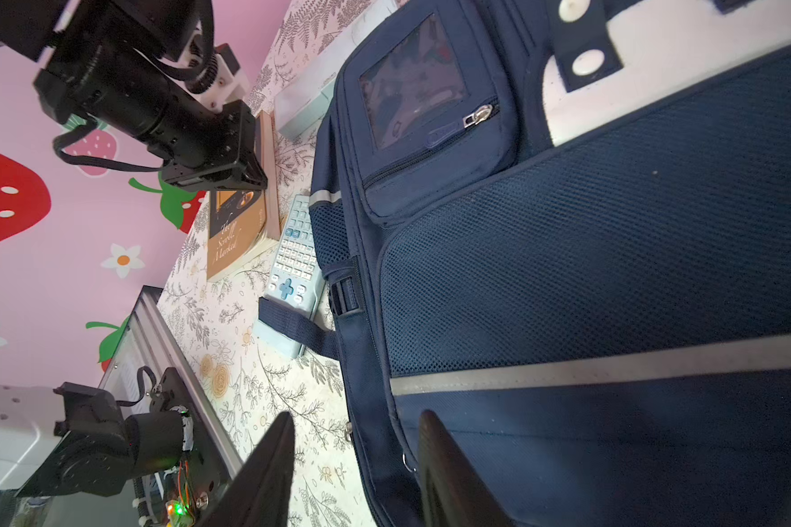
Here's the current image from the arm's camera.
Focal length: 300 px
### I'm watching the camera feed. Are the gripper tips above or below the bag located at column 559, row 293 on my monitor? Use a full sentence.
The gripper tips appear below the bag located at column 559, row 293 in the image.

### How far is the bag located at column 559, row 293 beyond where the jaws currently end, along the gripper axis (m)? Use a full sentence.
The approach depth from the fingertips to the bag is about 0.057 m.

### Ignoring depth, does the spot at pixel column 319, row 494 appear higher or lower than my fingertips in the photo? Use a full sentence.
In the photo, the spot at pixel column 319, row 494 appears lower than the fingertips.

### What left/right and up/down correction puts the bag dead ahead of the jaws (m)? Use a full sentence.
Before approaching the bag, the arm must first move 0.097 m right and 0.010 m up.

